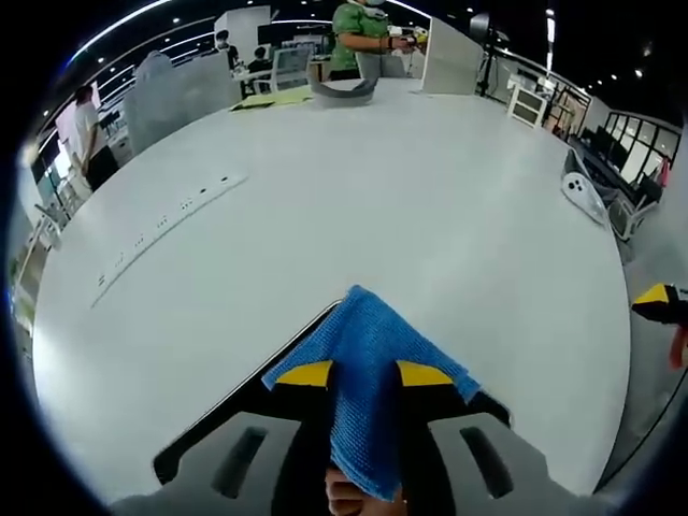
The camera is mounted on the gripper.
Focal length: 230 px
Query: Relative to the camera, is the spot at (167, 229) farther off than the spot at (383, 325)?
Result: Yep.
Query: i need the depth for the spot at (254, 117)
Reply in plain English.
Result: The spot at (254, 117) is at a depth of 44.3 centimeters.
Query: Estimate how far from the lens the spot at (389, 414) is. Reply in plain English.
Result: From the look of it, the spot at (389, 414) is 9.6 centimeters from the camera.
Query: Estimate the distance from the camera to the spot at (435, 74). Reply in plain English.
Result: The range from the camera to the spot at (435, 74) is 66.8 centimeters.
